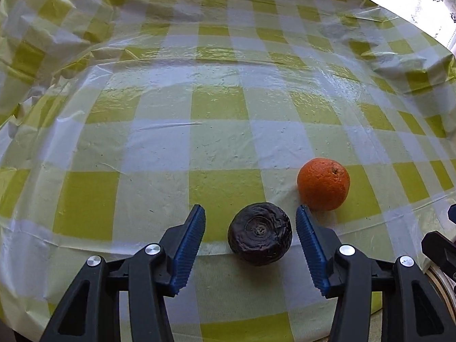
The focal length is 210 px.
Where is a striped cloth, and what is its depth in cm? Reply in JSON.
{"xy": [144, 88], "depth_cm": 20.1}
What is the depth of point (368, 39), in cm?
40.1
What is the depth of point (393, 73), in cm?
36.6
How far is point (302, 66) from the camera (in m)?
0.30
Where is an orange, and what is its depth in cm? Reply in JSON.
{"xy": [322, 180], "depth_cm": 13.9}
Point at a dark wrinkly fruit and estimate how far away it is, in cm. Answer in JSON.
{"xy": [260, 230], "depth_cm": 11.6}
